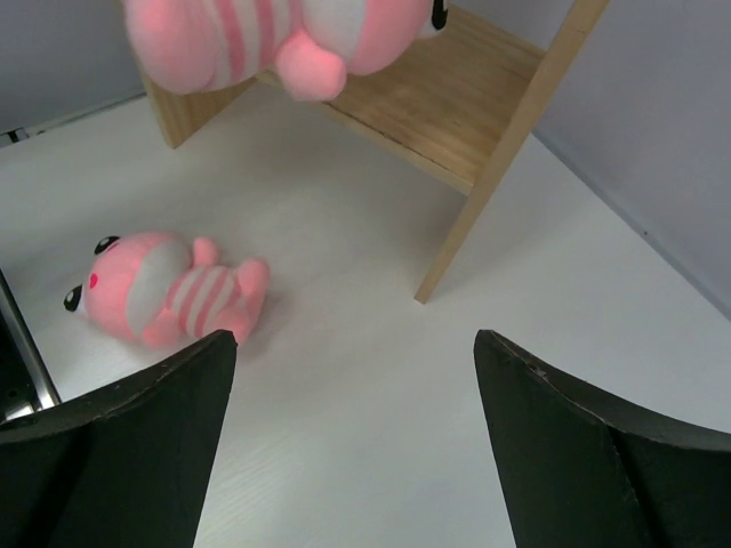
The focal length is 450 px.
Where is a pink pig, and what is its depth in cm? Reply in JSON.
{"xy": [153, 291], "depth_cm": 42.3}
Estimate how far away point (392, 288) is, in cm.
53.8
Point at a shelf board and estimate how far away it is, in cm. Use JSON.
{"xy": [440, 107], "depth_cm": 38.1}
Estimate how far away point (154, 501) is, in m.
0.091
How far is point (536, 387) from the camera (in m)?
0.098
